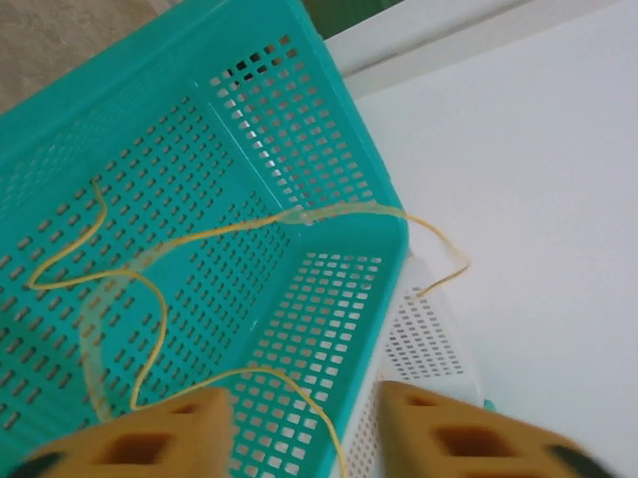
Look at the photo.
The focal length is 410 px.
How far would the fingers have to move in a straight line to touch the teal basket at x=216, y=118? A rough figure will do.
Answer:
It's 30 centimeters.
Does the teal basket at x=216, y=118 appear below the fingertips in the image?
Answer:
No.
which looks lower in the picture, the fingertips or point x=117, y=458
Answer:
In the picture, point x=117, y=458 appears lower than the fingertips.
